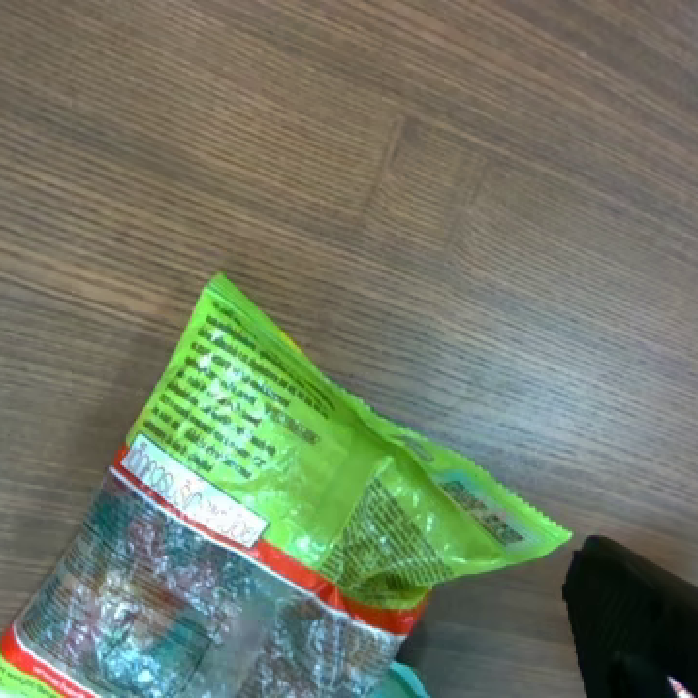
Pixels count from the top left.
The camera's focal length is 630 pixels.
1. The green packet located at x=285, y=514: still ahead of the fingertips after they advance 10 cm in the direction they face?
nope
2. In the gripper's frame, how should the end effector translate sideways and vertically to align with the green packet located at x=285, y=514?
right: 0.9 cm, down: 5.6 cm
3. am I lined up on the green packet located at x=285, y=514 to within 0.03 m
nope
